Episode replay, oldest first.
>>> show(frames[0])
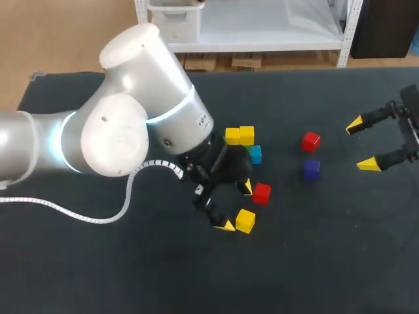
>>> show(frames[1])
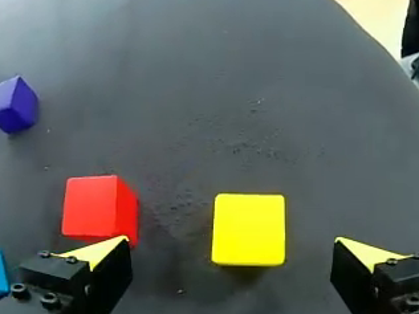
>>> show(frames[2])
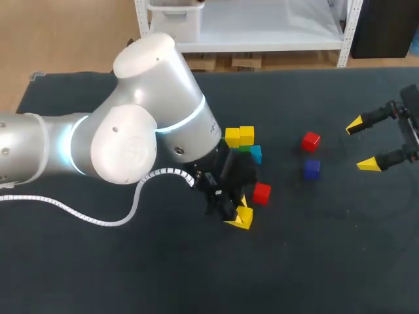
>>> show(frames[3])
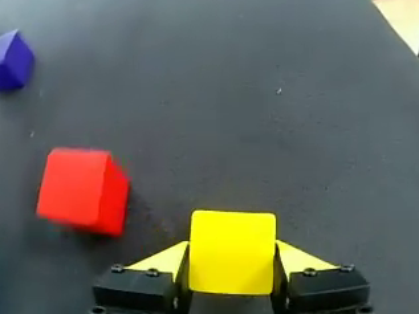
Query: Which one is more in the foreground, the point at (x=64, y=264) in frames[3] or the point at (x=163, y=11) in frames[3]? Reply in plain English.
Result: The point at (x=64, y=264) in frames[3] is closest.
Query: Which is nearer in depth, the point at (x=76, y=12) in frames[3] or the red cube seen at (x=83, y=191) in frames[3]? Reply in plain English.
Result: Should be the red cube seen at (x=83, y=191) in frames[3].
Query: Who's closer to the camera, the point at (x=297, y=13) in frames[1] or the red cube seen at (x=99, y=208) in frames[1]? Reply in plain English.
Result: Looks like the red cube seen at (x=99, y=208) in frames[1].
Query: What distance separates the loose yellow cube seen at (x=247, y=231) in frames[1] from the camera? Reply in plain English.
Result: Somewhere near 4.6 in.
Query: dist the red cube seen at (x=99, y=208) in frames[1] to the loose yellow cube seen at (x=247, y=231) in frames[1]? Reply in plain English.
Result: Straight line: 2.8 in.
